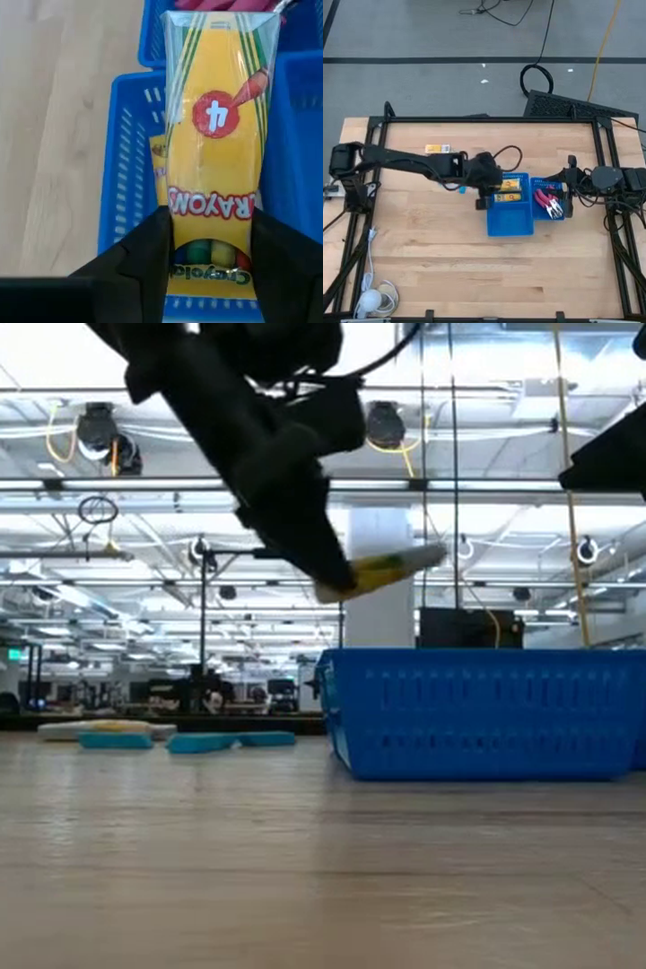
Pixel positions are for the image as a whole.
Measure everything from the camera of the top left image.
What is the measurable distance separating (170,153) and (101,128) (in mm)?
176

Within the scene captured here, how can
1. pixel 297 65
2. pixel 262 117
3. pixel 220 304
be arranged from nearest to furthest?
pixel 262 117
pixel 220 304
pixel 297 65

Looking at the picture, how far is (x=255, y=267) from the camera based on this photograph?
0.088 metres

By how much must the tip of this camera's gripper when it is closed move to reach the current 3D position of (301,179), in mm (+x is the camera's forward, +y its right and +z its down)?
(41, 58, -11)

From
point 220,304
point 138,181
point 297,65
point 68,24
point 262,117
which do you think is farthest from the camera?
point 68,24

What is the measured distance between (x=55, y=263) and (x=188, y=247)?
6.62 inches

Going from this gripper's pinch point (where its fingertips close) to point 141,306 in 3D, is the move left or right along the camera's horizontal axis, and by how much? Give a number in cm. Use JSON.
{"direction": "left", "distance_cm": 2.0}

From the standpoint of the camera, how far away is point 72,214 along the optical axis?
9.18 inches

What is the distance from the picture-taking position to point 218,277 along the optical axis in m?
0.088

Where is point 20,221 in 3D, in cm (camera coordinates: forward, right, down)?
(24.0, -11.3, 4.9)

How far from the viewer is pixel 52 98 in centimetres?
27.8

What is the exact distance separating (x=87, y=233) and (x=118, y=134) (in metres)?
0.085

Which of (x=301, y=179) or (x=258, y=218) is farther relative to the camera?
(x=301, y=179)

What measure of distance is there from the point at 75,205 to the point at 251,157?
0.182 metres

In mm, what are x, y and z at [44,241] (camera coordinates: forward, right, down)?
(230, -91, 63)

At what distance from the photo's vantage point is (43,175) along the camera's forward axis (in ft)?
0.823

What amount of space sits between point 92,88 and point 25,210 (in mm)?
121

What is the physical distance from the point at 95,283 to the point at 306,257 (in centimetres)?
5.0

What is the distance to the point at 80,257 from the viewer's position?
219 mm

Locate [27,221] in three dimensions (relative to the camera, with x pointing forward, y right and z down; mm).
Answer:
(239, -108, 49)

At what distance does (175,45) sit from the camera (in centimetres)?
9.1

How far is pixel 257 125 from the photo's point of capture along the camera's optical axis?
8.4 centimetres

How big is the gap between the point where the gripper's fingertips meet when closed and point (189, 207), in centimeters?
2.3

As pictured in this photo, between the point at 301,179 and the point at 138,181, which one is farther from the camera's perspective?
the point at 138,181

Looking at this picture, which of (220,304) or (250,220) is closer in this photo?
(250,220)

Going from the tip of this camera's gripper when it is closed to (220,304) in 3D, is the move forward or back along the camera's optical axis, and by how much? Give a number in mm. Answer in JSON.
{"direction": "forward", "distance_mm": 33}

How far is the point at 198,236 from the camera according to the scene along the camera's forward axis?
87 millimetres
